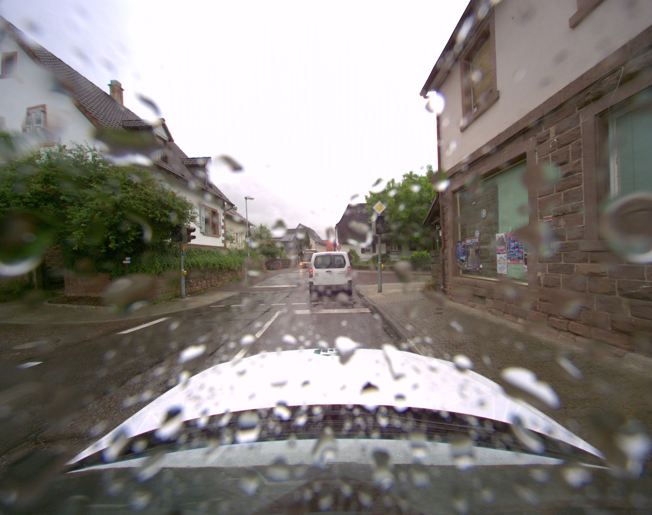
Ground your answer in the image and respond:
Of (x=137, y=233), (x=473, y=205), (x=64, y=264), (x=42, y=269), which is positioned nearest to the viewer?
(x=473, y=205)

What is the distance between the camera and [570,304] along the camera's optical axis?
3.60 meters

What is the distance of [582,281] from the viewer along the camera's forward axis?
3412mm

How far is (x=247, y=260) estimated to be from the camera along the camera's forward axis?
1908 centimetres

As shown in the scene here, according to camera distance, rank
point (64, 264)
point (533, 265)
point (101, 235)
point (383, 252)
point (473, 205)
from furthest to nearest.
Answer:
point (383, 252) → point (64, 264) → point (101, 235) → point (473, 205) → point (533, 265)

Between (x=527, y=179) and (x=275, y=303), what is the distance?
7389mm

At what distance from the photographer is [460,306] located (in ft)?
20.3

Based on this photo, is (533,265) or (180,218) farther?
(180,218)

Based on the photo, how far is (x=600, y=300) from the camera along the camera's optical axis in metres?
3.20

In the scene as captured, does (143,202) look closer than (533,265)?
No

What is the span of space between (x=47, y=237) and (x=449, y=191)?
39.1ft

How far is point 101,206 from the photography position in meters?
7.23

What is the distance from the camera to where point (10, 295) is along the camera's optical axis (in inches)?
326

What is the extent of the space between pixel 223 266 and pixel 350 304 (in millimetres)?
9992

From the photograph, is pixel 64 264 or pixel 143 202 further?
pixel 64 264

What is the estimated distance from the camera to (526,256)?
4355 mm

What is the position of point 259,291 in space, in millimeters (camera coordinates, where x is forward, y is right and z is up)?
(12187, -3566, -1748)

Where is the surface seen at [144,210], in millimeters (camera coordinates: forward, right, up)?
(7839, -5967, 1454)

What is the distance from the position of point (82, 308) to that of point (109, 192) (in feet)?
12.4

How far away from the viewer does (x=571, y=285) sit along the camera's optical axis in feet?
11.6

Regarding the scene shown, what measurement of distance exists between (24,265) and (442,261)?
14398 millimetres

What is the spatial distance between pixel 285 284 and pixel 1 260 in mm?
10928

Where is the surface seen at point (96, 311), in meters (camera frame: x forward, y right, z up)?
(7.51, -7.20, -1.70)
